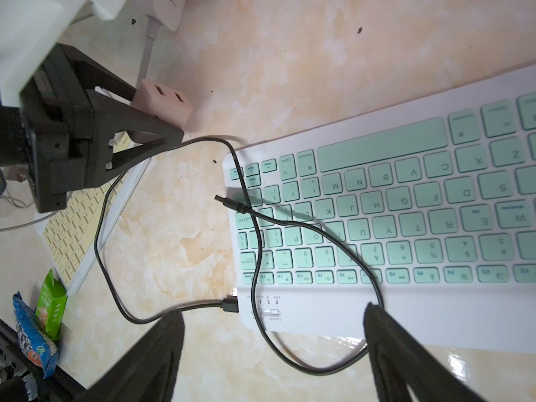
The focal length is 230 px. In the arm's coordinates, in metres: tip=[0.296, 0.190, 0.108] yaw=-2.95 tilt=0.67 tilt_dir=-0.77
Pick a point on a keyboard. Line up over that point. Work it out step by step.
Keyboard: pixel (452, 183)
Going straight down, the gripper lands at: (321, 270)
Gap right in the picture ≈ 0.087 m
Gap up in the picture ≈ 0.061 m
Picture right, in the arm's axes = (cos(yaw), sin(yaw)) = (cos(-2.95), sin(-2.95)) = (-0.982, -0.190)
Picture up, in the arm's axes = (-sin(yaw), cos(yaw)) = (0.190, -0.982)
Move = gap right * picture right + gap up * picture up = 0.087 * (-0.982, -0.190) + 0.061 * (0.190, -0.982) = (-0.074, -0.076) m
Target = tip + move = (0.296, 0.190) + (-0.074, -0.076) = (0.222, 0.114) m
Length of the move = sqrt((-0.074)^2 + (-0.076)^2) = 0.106 m
Lined up already (within 0.02 m)? 0.106 >= 0.02, so no
